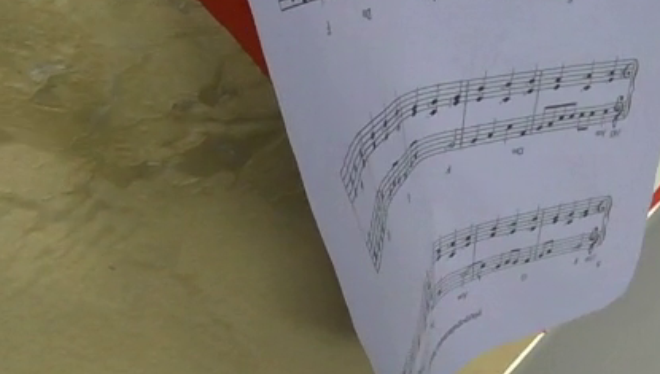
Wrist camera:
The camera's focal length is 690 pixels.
which one closer to camera, the point at (134, 78) or the point at (528, 167)? Answer: the point at (134, 78)
which one closer to camera, the point at (223, 102) or the point at (209, 344)? Answer: the point at (223, 102)
which one closer to camera, the purple sheet at (479, 88) or the point at (512, 233)? Answer: the purple sheet at (479, 88)
How far off is the point at (215, 148) from whoever took this picture, in mm? Answer: 174 millimetres
Any idea how far the point at (209, 344) is from the purple sheet at (479, 88), in mm? Answer: 104 millimetres
depth of the point at (70, 344)
(in mm) Answer: 179 millimetres
Between the point at (223, 102) and the point at (70, 344), how far is it, in mm? Answer: 73 millimetres
So how far is the point at (512, 233) from the point at (528, 167), in mm? Answer: 21 millimetres
